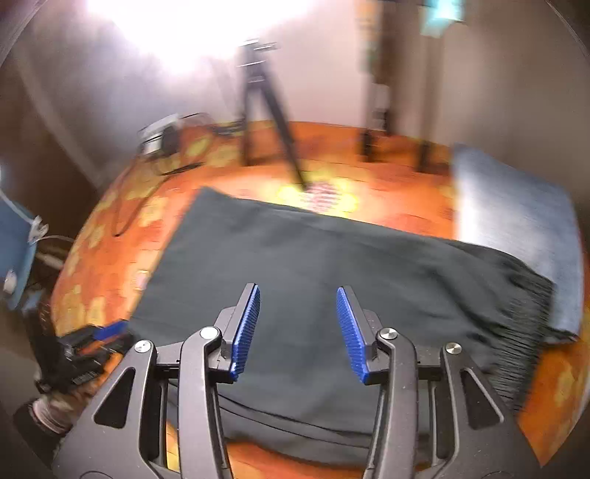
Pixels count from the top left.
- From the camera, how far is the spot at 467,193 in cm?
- Around 22.4 cm
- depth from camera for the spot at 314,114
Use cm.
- Around 38.7 cm
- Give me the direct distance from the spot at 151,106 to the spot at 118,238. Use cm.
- Around 32.6 cm
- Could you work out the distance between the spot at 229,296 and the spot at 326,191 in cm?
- Around 18.9 cm
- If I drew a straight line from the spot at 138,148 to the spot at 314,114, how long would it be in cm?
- Around 54.6 cm
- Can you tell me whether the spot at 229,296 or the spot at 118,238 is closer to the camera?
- The spot at 229,296
